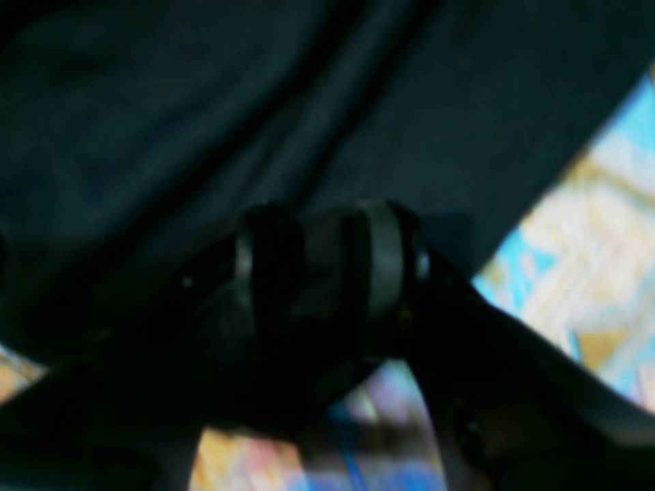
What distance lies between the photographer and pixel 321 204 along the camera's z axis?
0.109 m

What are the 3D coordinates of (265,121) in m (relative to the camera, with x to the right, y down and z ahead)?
(-0.019, -0.037, 0.112)

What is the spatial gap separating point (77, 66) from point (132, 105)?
0.085ft

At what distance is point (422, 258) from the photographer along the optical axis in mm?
84

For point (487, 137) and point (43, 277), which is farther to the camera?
point (43, 277)

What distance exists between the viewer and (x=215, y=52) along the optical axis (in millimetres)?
117

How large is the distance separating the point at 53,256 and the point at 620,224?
0.176 metres

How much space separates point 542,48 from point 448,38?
24 mm

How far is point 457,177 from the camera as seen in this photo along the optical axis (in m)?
0.107

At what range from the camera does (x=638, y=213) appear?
9.5 cm

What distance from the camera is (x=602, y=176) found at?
0.316 feet

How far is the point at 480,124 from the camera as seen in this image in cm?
10.4

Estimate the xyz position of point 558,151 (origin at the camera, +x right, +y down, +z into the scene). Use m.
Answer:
(0.062, -0.025, 0.098)

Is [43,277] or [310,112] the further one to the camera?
[43,277]

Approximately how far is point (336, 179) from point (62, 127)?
99 mm

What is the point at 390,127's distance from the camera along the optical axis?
107 millimetres
